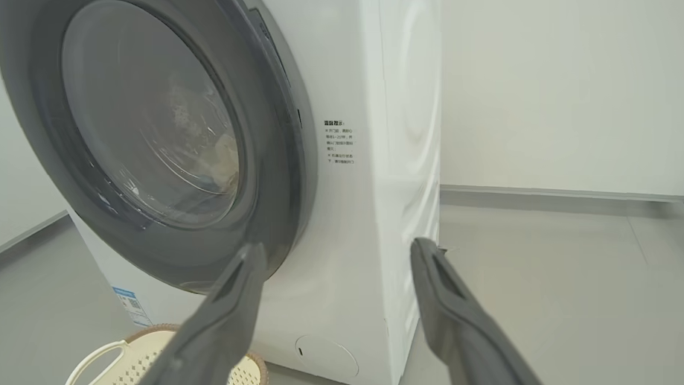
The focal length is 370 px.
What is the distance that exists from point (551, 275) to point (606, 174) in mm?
319

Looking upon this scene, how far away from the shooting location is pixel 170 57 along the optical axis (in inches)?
17.40

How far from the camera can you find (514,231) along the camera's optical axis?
94.6 centimetres

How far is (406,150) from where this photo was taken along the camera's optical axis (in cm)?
49.1

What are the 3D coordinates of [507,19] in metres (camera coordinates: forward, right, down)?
(0.811, 0.363, -0.376)

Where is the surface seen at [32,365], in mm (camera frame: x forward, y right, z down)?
(754, -665, 371)

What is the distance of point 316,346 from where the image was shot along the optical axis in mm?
569

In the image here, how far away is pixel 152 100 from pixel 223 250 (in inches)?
9.03

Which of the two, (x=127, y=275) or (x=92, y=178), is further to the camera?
(x=127, y=275)

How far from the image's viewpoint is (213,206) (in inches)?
21.21

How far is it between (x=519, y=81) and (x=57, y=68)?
0.883 m

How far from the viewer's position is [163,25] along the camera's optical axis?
0.405m

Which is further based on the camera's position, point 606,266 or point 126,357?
point 606,266

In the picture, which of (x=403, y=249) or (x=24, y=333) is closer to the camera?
(x=403, y=249)

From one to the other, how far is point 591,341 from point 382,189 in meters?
0.534

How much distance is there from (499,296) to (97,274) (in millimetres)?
1055

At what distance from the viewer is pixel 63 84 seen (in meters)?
0.506

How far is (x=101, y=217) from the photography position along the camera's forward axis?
22.42 inches

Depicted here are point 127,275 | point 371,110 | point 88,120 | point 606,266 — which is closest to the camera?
point 371,110

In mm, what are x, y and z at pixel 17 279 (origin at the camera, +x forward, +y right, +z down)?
(1064, -972, 261)

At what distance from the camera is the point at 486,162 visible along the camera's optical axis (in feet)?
3.195

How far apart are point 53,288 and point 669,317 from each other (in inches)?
57.12

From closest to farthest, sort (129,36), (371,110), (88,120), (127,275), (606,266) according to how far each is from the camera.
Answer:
1. (371,110)
2. (129,36)
3. (88,120)
4. (127,275)
5. (606,266)
